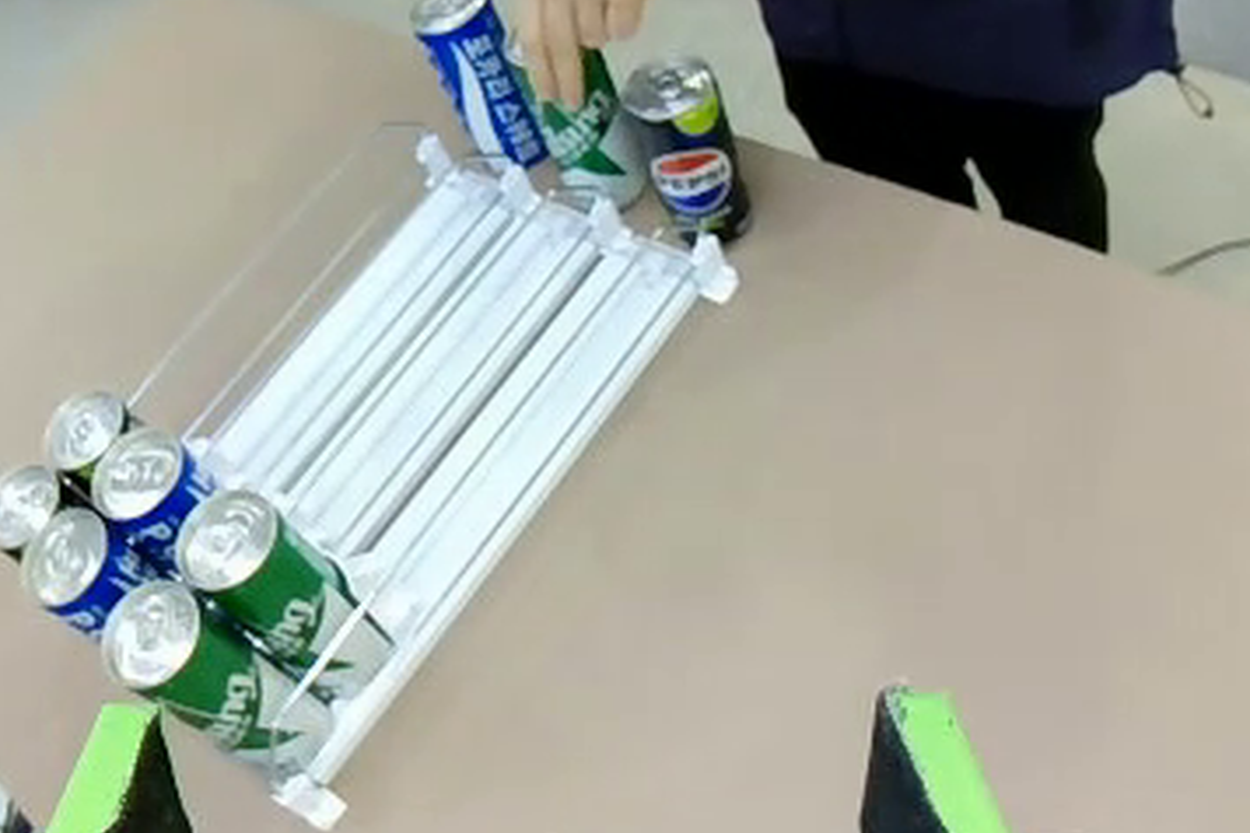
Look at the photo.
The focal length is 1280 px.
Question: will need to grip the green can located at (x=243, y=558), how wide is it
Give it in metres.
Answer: 0.048 metres

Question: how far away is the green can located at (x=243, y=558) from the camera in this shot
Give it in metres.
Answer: 0.548 metres

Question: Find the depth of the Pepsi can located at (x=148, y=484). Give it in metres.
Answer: 0.591 metres

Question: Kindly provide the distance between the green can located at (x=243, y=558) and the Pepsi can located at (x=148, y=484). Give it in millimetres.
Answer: 77 millimetres

